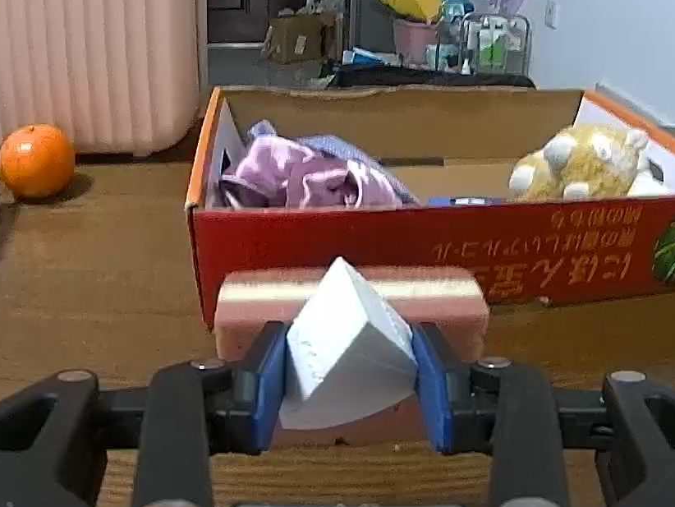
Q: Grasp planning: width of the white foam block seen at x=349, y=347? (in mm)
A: 28 millimeters
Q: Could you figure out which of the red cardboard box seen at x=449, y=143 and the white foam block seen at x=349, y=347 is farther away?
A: the red cardboard box
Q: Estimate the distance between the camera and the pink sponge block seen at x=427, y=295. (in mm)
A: 220 millimeters
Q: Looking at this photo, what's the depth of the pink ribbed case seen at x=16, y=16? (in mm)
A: 440 millimeters
